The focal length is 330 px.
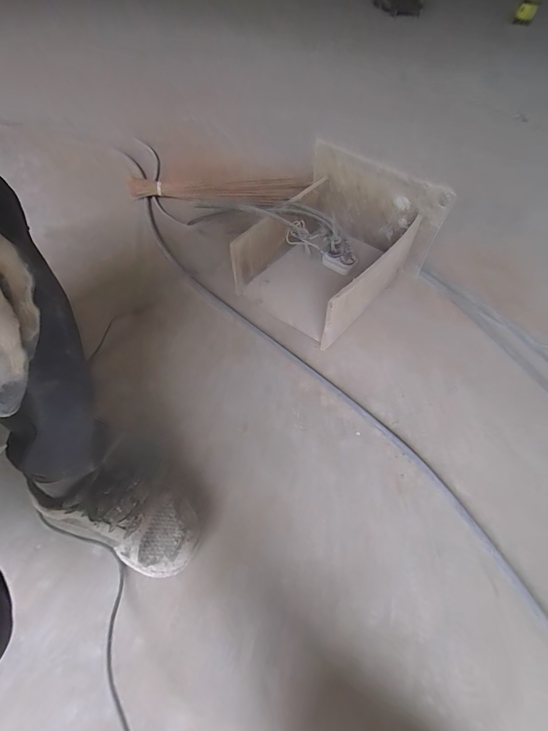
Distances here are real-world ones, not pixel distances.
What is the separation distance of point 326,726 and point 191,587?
220mm

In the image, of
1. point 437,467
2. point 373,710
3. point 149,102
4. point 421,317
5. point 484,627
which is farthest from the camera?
point 149,102

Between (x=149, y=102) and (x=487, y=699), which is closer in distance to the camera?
(x=487, y=699)

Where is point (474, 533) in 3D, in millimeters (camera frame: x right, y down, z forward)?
(304, 255, 502)

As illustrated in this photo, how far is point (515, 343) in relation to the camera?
0.70 metres

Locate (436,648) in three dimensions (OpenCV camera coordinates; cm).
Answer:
(20.9, 36.6, 42.6)

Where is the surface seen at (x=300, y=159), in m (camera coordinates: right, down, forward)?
(0.099, -0.778, 1.244)

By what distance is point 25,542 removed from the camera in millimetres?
484

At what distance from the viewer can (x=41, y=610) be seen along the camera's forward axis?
44.0 centimetres

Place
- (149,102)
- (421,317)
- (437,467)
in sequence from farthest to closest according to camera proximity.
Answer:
1. (149,102)
2. (421,317)
3. (437,467)

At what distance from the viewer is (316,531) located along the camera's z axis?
0.51 metres

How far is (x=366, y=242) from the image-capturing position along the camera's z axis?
2.817 feet

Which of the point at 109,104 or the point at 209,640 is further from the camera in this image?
the point at 109,104

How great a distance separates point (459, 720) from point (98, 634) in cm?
45.2

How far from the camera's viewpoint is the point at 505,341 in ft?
2.31

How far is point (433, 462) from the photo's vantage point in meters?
0.57

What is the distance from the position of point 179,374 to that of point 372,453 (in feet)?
1.33

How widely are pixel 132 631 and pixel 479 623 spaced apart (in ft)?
1.50

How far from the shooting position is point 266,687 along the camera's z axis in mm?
398

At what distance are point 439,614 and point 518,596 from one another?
0.382ft

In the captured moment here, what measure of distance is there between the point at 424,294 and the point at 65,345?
740 millimetres

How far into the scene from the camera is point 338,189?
797mm

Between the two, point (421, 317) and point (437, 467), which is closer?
point (437, 467)
